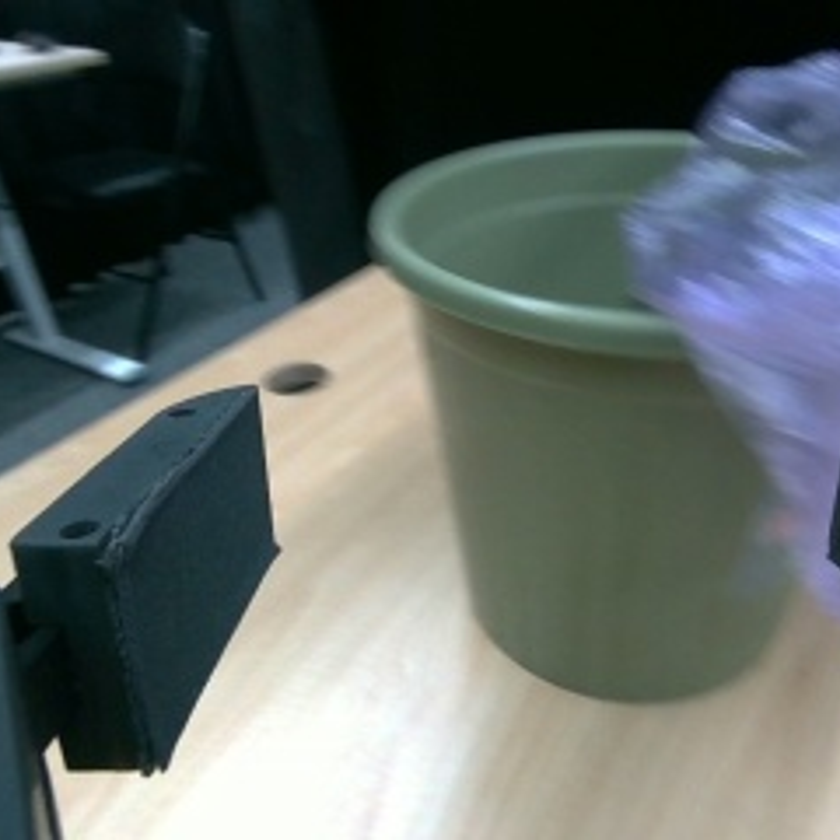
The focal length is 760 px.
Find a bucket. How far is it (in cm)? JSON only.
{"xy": [575, 456], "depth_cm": 25.8}
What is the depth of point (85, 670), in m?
0.068
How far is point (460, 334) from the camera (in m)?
0.257
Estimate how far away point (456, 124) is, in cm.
138.3
